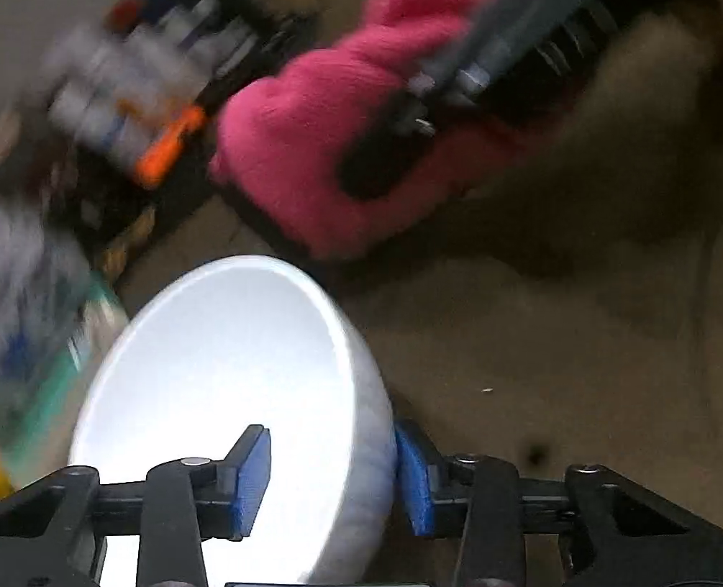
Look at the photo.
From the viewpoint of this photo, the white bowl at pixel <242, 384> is seventeen centimetres away.
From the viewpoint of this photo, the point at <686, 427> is thirteen centimetres away.
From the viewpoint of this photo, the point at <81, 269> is thirty-two centimetres away.
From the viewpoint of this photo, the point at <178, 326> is eighteen centimetres away.
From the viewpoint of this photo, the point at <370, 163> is sixteen centimetres away.
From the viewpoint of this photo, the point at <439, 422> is eighteen centimetres away.
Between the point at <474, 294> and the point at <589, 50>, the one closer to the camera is the point at <589, 50>.
